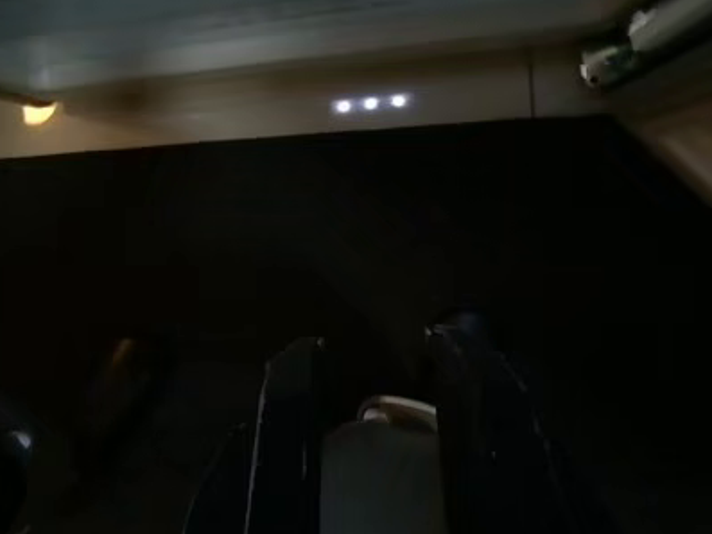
The spot at pixel [29, 52] and the spot at pixel [443, 133]: distance (cm)? Roughly is fine. Leave out the unit.
36
The spot at pixel [696, 18] or the spot at pixel [296, 31], which one's closer?
spot at pixel [696, 18]
What's the depth to the spot at pixel [443, 133] (cm)? Roughly is fine. Leave out the unit.
66
